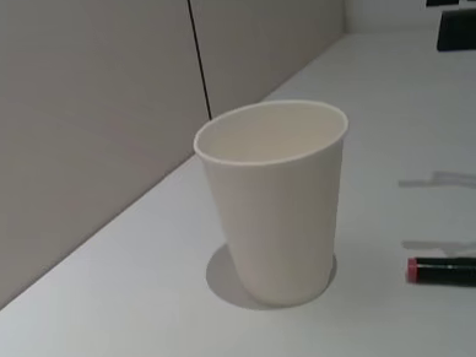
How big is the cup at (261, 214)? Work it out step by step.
Actual size ≈ 13.1 cm
Endpoints: (253, 296), (274, 101)
Apparent size = √((274 − 253)² + (296 − 101)²) = 196 px
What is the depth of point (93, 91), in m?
0.424
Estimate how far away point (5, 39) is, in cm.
35.0
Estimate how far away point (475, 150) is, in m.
0.434
